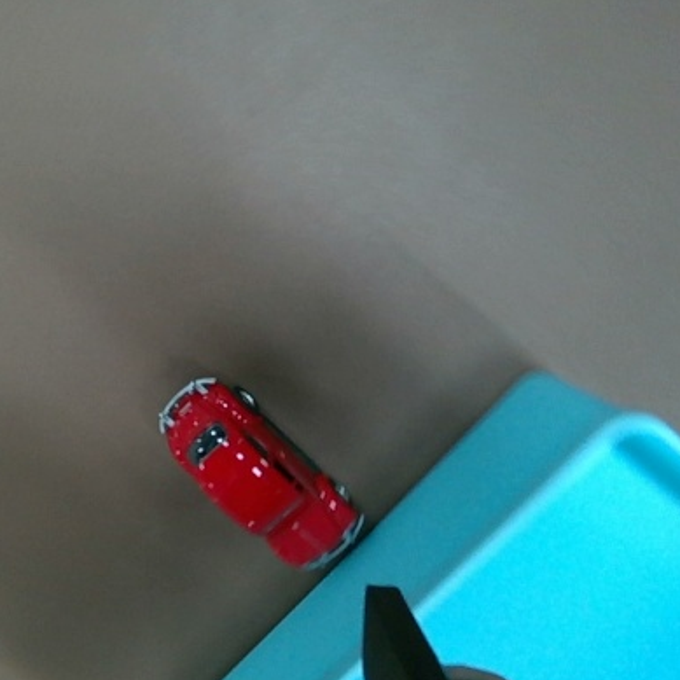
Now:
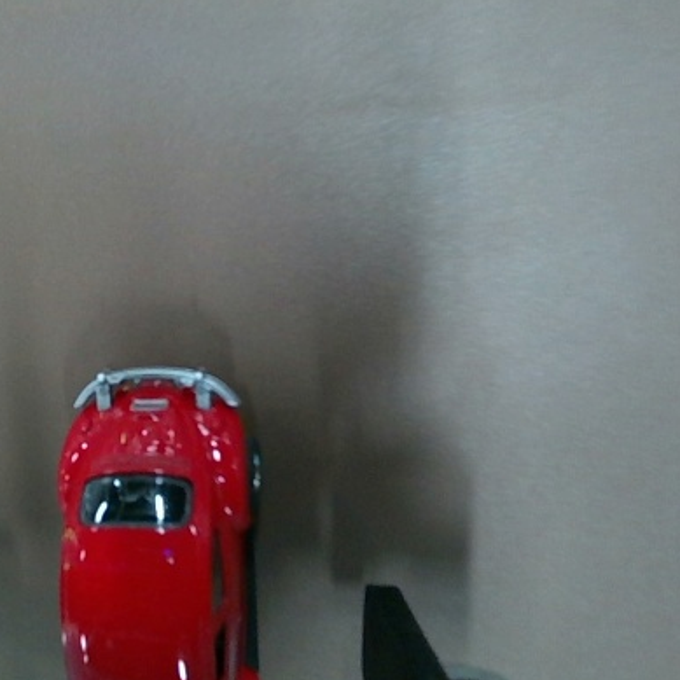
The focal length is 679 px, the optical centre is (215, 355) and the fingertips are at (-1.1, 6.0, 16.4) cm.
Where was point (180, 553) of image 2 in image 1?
[237, 449]
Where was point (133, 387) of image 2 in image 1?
[175, 408]
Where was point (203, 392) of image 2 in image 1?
[200, 387]
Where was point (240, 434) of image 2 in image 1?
[226, 390]
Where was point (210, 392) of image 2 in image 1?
[202, 385]
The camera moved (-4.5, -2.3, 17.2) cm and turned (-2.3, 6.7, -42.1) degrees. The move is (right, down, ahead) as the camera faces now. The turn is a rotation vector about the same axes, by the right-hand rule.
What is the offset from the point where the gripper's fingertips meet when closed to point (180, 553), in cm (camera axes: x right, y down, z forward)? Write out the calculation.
In image 1: (237, 449)
Lens distortion: small
Corrected for the turn = (237, 449) rotated by (2.3, -6.7, 42.1) degrees = (105, 387)
Parallax in y = 387 - 553 = -166 px
Pixels from centre = 387 - 355 = 32 px
Depth = (focal length × move down - pixels from centre × move ahead) / parallax = (679 × (-2.3) - 32 × 17.2) / (-166) = (-1561.7 - 550.4) / (-166) = -2112.1 / (-166) = 12.7 cm
Right of the camera = (x - centre x) × depth / focal length = (180 - 215) × 12.7 / 679 = -0.7 cm
Down from the camera = (y - centre y) × depth / focal length = (553 - 355) × 12.7 / 679 = 3.7 cm
Offset = (right, down, depth) - fingertips = (-0.7, 3.7, 12.7) - (-1.1, 6.0, 16.4) = (0.4, -2.3, -3.7) cm
Would closing now pinch that exact spot? no
